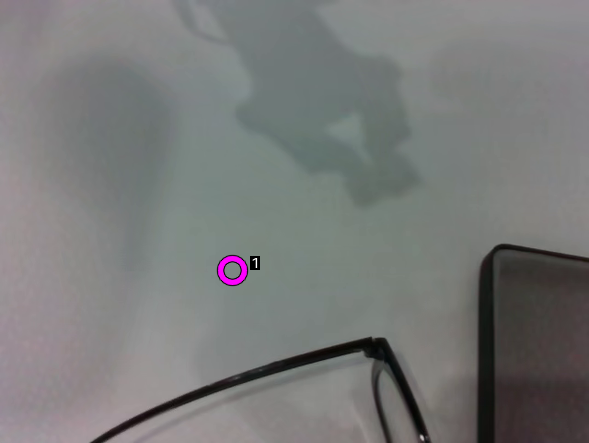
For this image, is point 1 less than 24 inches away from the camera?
yes
